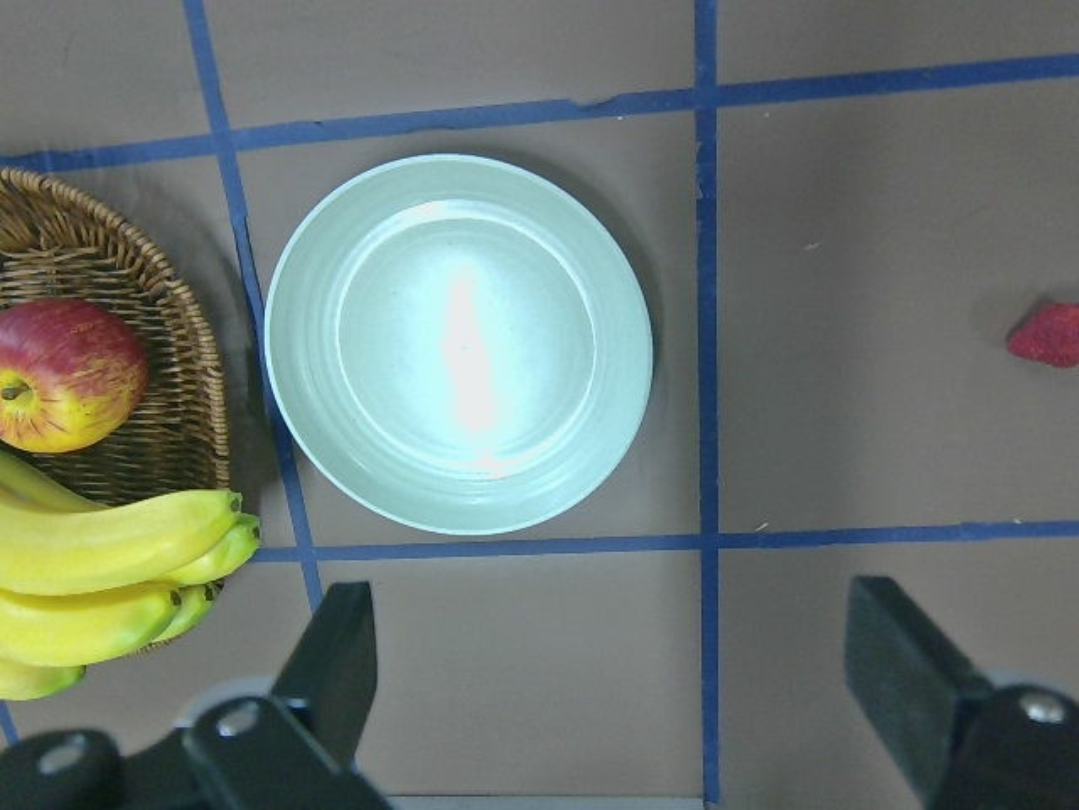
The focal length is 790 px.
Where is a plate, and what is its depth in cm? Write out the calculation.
Location: (459, 336)
Edges: (265, 344), (651, 344)
Size in pixels = 651 − 265 = 386 px
Actual size ≈ 19.4 cm
Depth = focal length × actual size ÷ size in pixels = 790 × 19.4 ÷ 386 = 39.7 cm
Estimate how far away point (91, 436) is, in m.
0.384
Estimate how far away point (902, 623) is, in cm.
12.3
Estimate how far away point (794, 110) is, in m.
0.367
